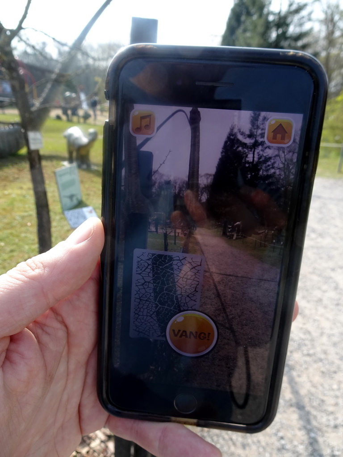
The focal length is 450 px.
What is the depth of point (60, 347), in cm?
18.3
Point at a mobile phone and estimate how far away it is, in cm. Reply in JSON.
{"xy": [205, 228], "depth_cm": 17.0}
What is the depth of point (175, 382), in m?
0.182
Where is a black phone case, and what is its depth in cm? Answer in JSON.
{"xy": [298, 209], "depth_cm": 16.6}
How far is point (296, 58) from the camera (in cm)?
15.6
